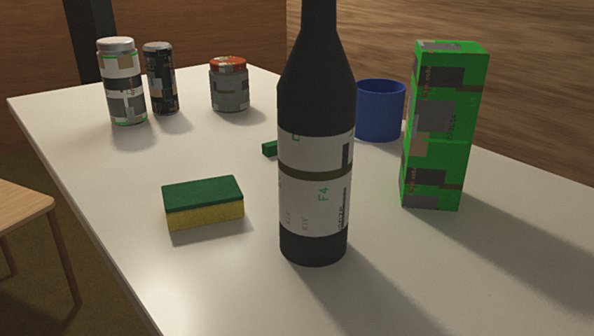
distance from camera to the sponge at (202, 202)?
51.4 cm
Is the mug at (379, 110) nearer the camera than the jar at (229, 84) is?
yes
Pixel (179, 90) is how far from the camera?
100.3 cm
